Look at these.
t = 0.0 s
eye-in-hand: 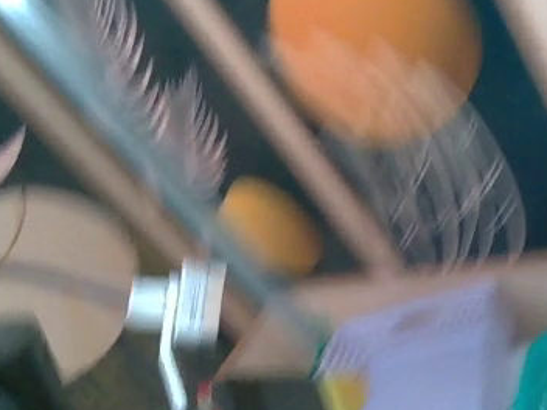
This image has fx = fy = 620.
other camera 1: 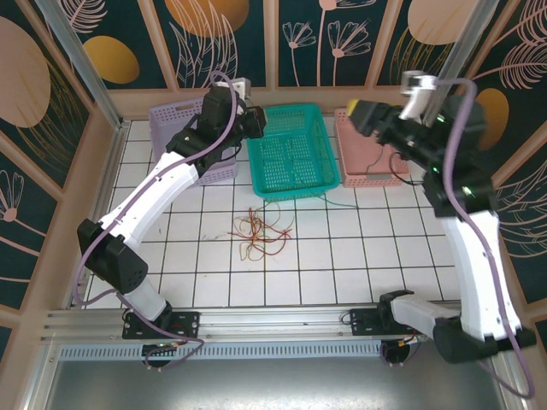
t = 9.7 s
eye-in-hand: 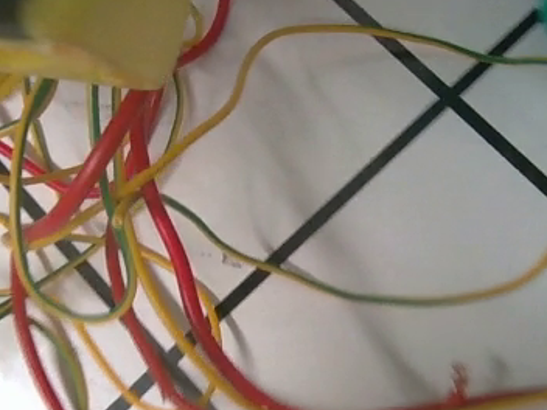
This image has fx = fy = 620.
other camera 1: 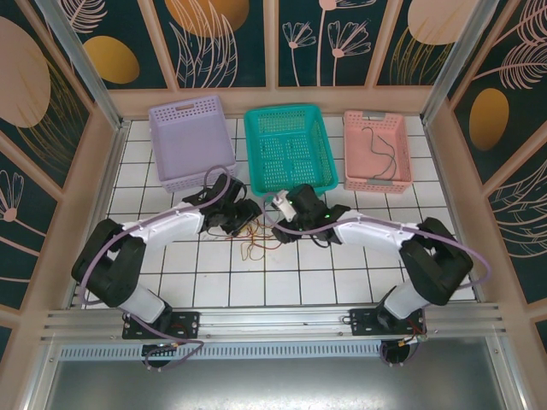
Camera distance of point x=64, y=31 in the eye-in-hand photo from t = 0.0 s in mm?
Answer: 891
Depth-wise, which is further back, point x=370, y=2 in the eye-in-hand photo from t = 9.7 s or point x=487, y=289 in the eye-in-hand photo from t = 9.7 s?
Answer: point x=370, y=2 in the eye-in-hand photo from t = 9.7 s
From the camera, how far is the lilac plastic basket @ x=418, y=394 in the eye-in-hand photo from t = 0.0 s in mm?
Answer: 786
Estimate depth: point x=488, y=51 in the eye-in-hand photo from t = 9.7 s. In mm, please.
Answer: 162
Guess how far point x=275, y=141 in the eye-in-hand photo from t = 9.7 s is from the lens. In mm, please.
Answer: 165
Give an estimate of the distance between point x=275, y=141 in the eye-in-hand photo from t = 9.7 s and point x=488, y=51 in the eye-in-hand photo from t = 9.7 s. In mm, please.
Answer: 61
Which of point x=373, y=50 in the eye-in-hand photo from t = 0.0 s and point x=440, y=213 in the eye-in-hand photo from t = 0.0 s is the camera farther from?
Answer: point x=440, y=213 in the eye-in-hand photo from t = 0.0 s
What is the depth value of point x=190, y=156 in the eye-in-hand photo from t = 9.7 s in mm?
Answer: 168
